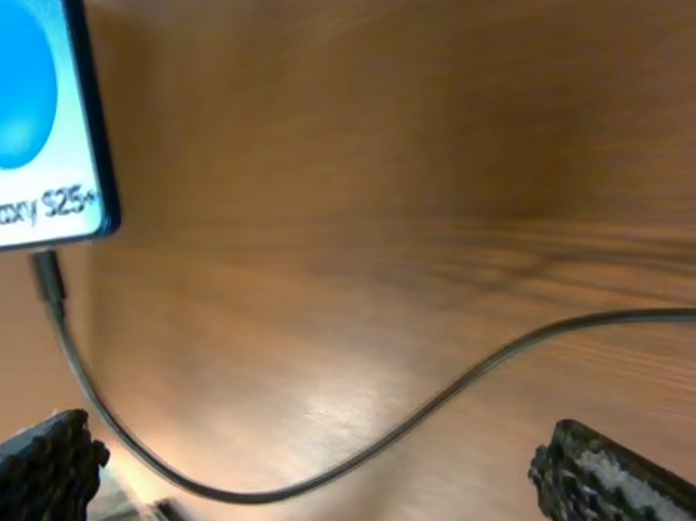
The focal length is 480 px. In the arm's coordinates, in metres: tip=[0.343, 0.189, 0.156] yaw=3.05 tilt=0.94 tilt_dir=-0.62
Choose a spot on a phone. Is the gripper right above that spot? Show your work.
Phone: pixel (0, 49)
Where the gripper would land: (624, 346)
Offset right in the picture ≈ -0.116 m
Offset up in the picture ≈ 0.104 m
Picture right, in the arm's axes = (cos(yaw), sin(yaw)) = (cos(3.05), sin(3.05)) = (-0.996, 0.091)
Picture up, in the arm's axes = (-sin(yaw), cos(yaw)) = (-0.091, -0.996)
Move = offset right × picture right + offset up × picture up = -0.116 × (-0.996, 0.091) + 0.104 × (-0.091, -0.996) = (0.106, -0.114) m
New position = tip + move = (0.343, 0.189) + (0.106, -0.114) = (0.449, 0.075) m
Length of the move = √(0.106² + (-0.114)²) = 0.156 m
Lined up (within 0.02 m)? 0.156 ≥ 0.02, so no
